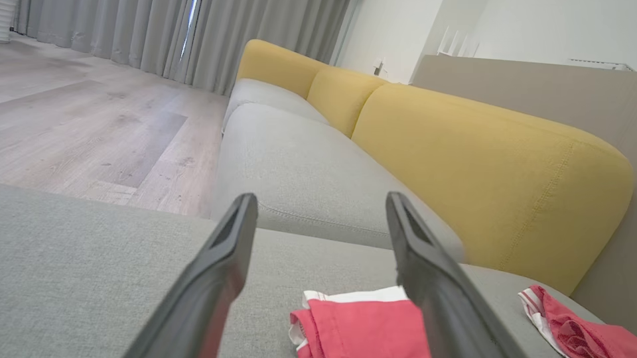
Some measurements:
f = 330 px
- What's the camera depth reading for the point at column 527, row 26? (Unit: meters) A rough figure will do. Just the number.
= 1.53
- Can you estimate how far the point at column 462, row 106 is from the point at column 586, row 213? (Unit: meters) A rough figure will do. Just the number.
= 0.47
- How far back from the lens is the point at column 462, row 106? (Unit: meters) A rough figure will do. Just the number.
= 1.04
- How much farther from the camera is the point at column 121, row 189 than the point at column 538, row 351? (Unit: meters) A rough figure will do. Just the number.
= 0.73
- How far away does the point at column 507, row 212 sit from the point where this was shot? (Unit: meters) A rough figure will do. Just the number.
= 0.75
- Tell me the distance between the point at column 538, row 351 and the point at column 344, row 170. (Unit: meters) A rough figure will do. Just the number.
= 0.58
